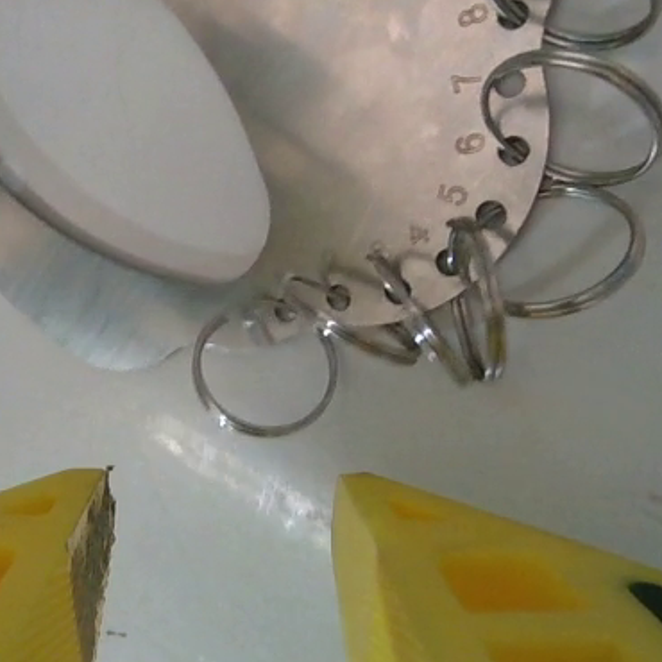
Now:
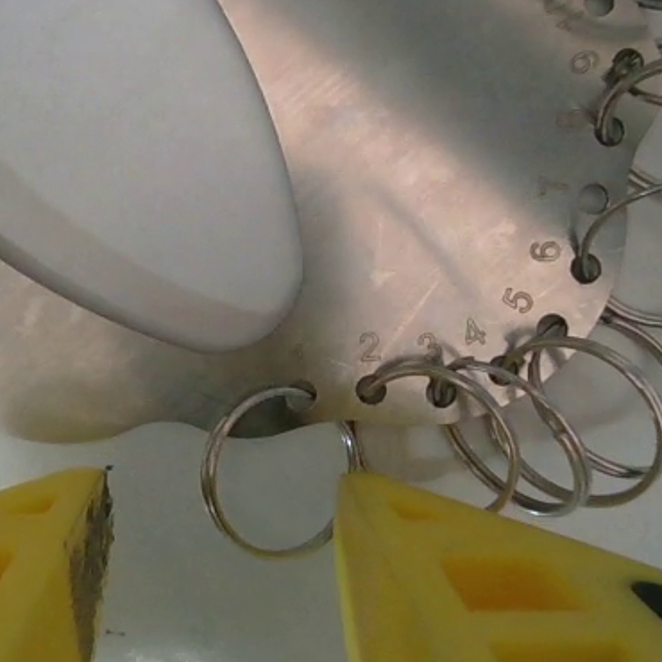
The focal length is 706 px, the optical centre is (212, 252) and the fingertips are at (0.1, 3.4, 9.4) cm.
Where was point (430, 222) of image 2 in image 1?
[360, 146]
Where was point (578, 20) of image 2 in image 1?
out of view
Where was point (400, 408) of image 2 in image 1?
[365, 310]
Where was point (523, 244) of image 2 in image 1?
[448, 142]
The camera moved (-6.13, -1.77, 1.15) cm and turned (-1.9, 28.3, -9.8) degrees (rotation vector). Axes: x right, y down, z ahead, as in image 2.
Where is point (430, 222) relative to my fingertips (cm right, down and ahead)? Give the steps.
Same point in image 1: (360, 146)
Lens distortion: small
Corrected for the turn = (360, 146) rotated by (1.9, -28.3, 9.8) degrees = (24, 117)
Disparity in x = 24 − 430 = -406 px
Pixels from centre = 24 − 212 = -188 px
Depth = (focal length × move right − pixels from centre × move ahead) / disparity = (706 × (-6.13) − (-188) × 1.15) / (-406) = (-4327.78 − (-216.2)) / (-406) = -4111.58 / (-406) = 10.1 cm
Right of the camera = (x − centre x) × depth / focal length = (430 − 212) × 10.1 / 706 = 3.1 cm
Down from the camera = (y − centre y) × depth / focal length = (222 − 252) × 10.1 / 706 = -0.4 cm
Offset = (right, down, depth) − fingertips = (3.1, -0.4, 10.1) − (0.1, 3.4, 9.4) = (3.0, -3.8, 0.7) cm
Would closing now pinch that exact spot? no
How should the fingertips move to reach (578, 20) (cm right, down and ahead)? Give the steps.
Same point in image 1: out of view, so can't triangulate
Depth ≈ 10.1 cm
Right of the camera = (x − centre x) × depth / focal length = (578 − 212) × 10.1 / 706 = 5.2 cm
Down from the camera = (y − centre y) × depth / focal length = (20 − 252) × 10.1 / 706 = -3.3 cm
Offset = (right, down, depth) − fingertips = (5.2, -3.3, 10.1) − (0.1, 3.4, 9.4) = (5.1, -6.7, 0.7) cm
Would closing now pinch that exact spot? no
